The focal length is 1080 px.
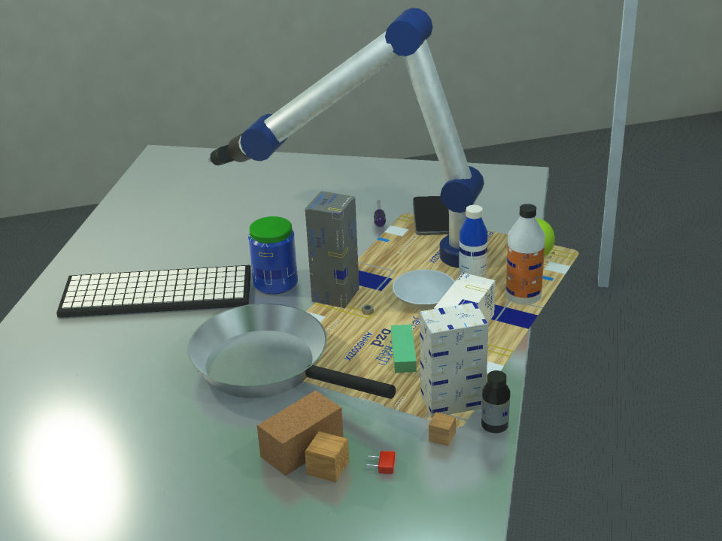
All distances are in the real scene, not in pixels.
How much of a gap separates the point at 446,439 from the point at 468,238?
455 millimetres

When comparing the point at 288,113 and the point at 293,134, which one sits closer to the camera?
the point at 288,113

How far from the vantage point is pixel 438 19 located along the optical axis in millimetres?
4204

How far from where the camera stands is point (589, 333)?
339.5 centimetres

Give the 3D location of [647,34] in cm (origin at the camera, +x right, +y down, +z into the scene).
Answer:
(118.6, -97.7, 447.1)

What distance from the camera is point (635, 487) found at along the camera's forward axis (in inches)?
110.73

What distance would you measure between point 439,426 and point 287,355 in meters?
0.344

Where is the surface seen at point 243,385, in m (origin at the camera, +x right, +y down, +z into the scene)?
(-0.192, 0.187, 1.759)

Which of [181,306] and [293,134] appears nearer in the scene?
[181,306]

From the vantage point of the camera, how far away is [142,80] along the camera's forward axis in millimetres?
4034

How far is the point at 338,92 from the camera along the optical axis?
1974 millimetres

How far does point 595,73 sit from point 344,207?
2856 millimetres

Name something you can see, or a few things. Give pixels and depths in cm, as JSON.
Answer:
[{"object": "bottle", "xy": [473, 243], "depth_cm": 199.5}, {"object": "bowl", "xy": [422, 288], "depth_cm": 205.5}]

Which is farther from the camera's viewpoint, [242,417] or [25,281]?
[25,281]

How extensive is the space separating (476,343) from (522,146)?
296.3 cm

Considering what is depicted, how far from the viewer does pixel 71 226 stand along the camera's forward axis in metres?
4.097

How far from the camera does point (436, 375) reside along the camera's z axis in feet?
5.568

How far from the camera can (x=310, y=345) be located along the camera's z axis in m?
1.906
